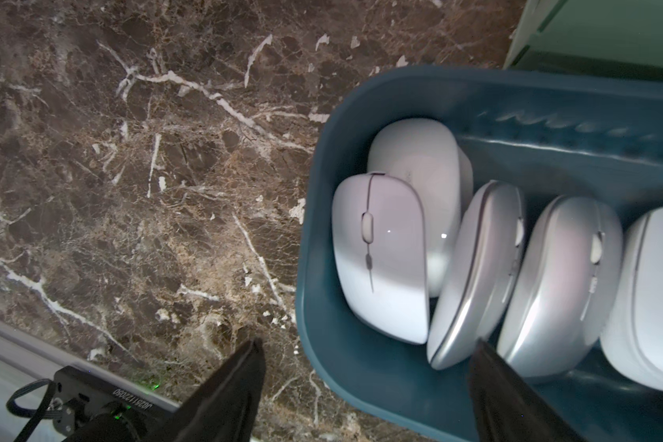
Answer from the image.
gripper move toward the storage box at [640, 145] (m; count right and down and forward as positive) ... [0.154, -0.049, 0.083]
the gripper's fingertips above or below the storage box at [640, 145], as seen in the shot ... below
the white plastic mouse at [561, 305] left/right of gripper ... right
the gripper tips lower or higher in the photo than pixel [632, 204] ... lower
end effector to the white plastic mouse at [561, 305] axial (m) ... 0.039
